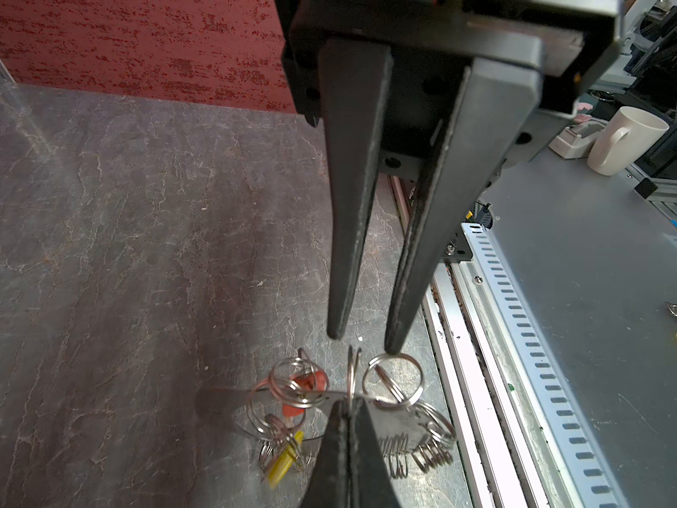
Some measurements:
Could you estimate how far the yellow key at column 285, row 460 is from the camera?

0.222 m, roughly.

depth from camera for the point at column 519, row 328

It's about 0.326 m away.

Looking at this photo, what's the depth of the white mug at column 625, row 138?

The depth is 0.502 m.

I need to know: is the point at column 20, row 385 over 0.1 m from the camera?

Yes

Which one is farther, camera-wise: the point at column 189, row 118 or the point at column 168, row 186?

I'd go with the point at column 189, row 118.

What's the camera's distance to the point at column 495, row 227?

Approximately 0.431 m.

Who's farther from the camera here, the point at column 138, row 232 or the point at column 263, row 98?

The point at column 263, row 98 is deeper.

